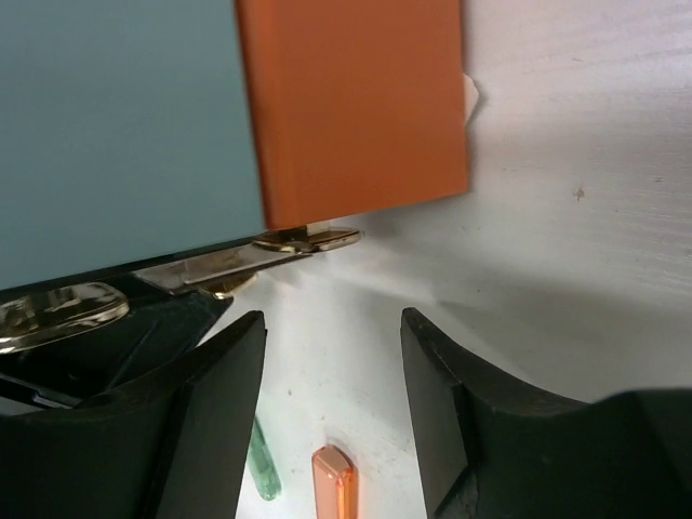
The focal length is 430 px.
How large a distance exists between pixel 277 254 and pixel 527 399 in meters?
0.086

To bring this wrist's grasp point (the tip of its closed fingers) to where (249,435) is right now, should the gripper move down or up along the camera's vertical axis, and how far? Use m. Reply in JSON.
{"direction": "down", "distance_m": 0.029}

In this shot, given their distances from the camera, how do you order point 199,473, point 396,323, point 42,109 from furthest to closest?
1. point 396,323
2. point 199,473
3. point 42,109

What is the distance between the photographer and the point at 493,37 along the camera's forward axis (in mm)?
121

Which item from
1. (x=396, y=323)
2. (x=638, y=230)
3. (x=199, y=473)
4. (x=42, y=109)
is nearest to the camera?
(x=42, y=109)

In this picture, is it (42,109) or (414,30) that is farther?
(414,30)

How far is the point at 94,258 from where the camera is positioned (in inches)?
2.62

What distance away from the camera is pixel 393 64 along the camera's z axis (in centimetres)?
10.4

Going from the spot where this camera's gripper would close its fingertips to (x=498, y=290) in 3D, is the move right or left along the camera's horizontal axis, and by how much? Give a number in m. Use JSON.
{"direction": "right", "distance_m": 0.054}

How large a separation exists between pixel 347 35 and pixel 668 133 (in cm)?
7.6

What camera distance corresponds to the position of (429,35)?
0.368 feet

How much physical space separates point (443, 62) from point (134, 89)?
8.3 centimetres

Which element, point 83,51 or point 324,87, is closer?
point 83,51

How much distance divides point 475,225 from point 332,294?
3.48 inches

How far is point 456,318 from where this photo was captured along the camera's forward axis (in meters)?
0.154

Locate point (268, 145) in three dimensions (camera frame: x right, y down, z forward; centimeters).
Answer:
(-1.6, -2.3, 8.5)

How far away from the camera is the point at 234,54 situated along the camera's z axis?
7.8cm

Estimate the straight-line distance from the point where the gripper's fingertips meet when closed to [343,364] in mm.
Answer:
72

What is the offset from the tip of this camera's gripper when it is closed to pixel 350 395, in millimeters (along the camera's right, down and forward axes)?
(7, 47, 66)

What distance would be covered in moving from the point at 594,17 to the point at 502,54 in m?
0.024

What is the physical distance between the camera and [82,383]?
0.664ft

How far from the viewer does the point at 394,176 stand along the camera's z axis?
109 millimetres

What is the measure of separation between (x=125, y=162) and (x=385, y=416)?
0.542 ft

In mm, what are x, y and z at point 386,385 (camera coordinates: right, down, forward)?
(17, 55, 192)

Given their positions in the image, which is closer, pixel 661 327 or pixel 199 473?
pixel 199 473

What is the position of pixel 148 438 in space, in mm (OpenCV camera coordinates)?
(-29, 26, 62)

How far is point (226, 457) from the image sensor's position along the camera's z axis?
0.326 feet
